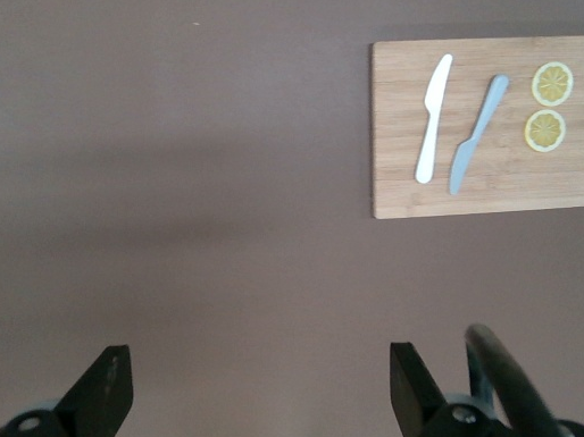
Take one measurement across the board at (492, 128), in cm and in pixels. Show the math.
True size ≈ 23.6 cm
Edge pixels: (490, 39), (494, 212)
Size in pixels = √((494 - 490)² + (212 - 39)²) = 173 px
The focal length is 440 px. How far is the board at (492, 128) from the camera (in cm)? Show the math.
Distance = focal length · true size / size in pixels = 440 · 23.6 / 173 = 60.0 cm
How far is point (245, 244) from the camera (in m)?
0.62
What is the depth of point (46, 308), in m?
0.61
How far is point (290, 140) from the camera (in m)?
0.60
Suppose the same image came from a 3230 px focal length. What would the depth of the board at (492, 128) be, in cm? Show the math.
Distance = focal length · true size / size in pixels = 3230 · 23.6 / 173 = 440.6 cm
